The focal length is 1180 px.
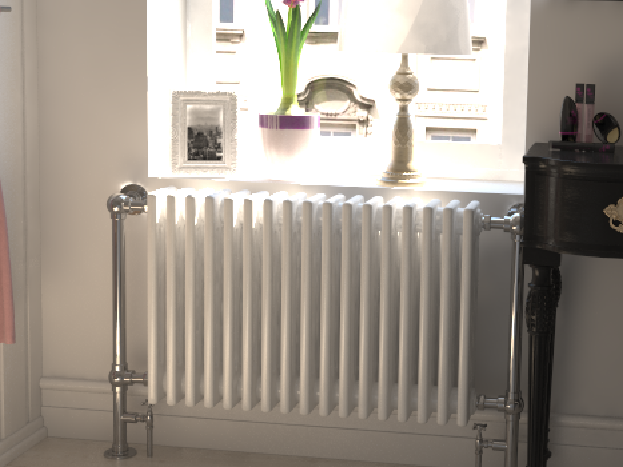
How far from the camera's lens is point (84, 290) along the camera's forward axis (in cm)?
313

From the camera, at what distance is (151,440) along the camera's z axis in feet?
9.99

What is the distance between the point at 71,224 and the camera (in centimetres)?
312

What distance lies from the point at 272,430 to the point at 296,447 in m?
0.08

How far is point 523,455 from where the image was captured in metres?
2.89

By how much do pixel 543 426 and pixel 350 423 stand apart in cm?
60

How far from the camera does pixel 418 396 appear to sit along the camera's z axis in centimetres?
278

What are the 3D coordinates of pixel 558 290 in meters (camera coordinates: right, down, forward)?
(0.58, 0.14, 2.75)

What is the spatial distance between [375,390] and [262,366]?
277 millimetres

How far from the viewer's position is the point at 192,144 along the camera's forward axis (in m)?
3.05

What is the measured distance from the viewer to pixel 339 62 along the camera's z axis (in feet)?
10.2

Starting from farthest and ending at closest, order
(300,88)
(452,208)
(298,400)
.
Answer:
(300,88) → (298,400) → (452,208)

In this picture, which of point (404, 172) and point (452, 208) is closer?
point (452, 208)

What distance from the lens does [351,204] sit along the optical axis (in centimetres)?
275

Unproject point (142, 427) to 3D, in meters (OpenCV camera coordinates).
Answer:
(-0.43, 0.50, 3.14)

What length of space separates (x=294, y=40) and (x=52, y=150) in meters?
0.68

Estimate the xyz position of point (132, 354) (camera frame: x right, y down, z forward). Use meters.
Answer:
(-0.45, 0.31, 3.13)

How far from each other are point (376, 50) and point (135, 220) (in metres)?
0.78

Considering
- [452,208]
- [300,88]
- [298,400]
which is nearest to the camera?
[452,208]

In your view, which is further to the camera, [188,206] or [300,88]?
[300,88]

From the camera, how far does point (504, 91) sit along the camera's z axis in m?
3.01

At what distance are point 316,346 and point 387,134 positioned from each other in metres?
0.61
